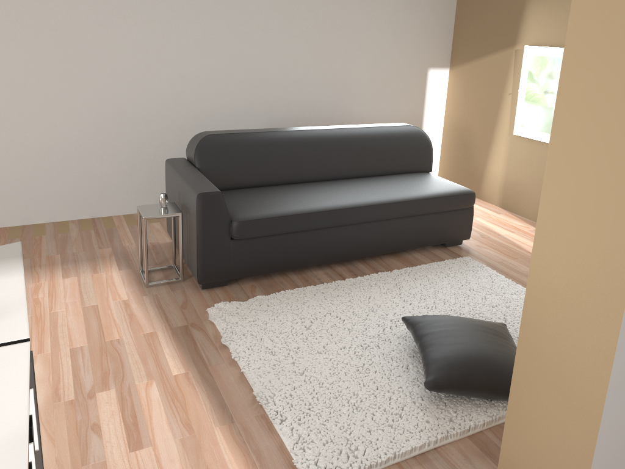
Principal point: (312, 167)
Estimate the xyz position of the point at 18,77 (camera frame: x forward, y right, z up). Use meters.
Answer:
(4.02, -2.21, 0.67)

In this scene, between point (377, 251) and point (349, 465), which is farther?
point (377, 251)

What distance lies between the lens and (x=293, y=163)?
13.4 feet

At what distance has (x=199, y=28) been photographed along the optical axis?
178 inches

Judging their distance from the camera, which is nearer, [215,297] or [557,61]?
[215,297]

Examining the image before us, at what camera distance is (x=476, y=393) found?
236 centimetres

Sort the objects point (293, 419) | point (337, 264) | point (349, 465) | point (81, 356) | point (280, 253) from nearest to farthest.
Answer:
point (349, 465), point (293, 419), point (81, 356), point (280, 253), point (337, 264)

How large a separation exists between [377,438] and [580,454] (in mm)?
1058

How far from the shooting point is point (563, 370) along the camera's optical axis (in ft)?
4.24

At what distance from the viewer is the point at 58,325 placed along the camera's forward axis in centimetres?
292

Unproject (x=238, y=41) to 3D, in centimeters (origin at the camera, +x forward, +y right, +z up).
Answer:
(470, -65, 111)

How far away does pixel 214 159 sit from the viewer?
12.6ft

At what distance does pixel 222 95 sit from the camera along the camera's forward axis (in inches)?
187

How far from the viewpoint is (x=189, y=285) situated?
3430mm

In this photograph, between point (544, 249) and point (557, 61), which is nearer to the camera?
point (544, 249)

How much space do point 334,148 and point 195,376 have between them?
2.19m

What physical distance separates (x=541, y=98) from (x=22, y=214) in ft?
14.6

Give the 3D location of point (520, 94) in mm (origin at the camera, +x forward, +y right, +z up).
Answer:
(4931, 1913, 676)

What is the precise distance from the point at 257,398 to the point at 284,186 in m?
1.83

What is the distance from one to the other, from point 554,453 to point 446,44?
193 inches

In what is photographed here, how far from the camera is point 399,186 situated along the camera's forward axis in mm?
4128

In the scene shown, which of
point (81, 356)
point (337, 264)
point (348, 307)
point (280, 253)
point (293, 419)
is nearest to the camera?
point (293, 419)

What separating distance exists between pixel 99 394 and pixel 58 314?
80 cm
